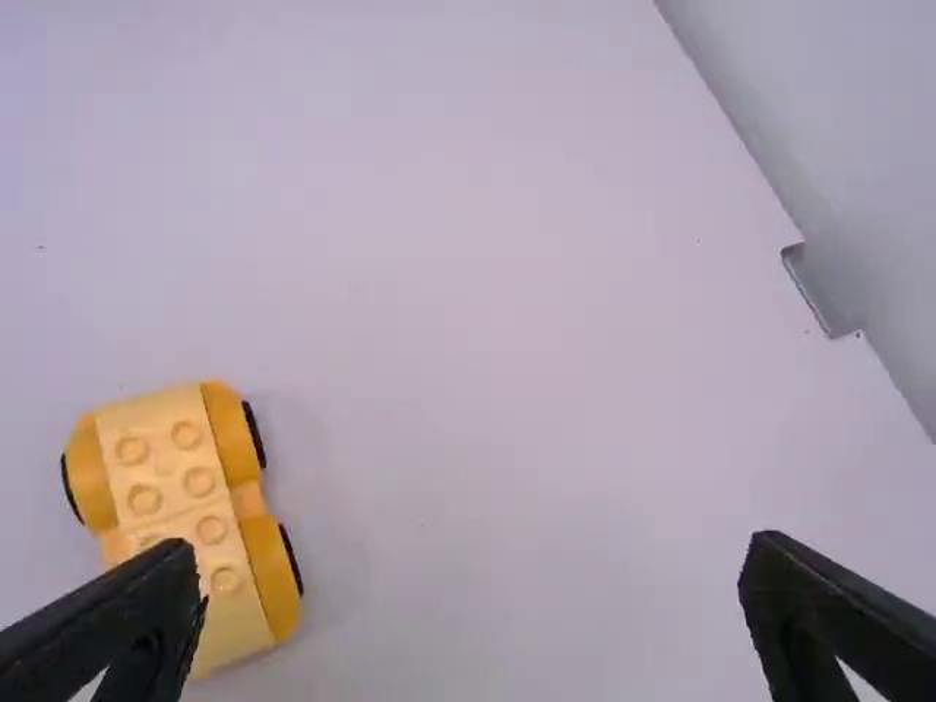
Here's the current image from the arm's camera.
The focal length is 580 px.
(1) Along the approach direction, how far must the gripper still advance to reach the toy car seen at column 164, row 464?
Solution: ~7.6 centimeters.
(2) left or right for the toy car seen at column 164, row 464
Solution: Left.
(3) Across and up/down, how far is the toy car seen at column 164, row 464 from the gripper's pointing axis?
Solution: Left 9.7 centimeters, down 3.6 centimeters.
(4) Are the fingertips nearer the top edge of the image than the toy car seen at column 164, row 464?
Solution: No.
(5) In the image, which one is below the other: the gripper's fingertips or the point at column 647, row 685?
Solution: The point at column 647, row 685.
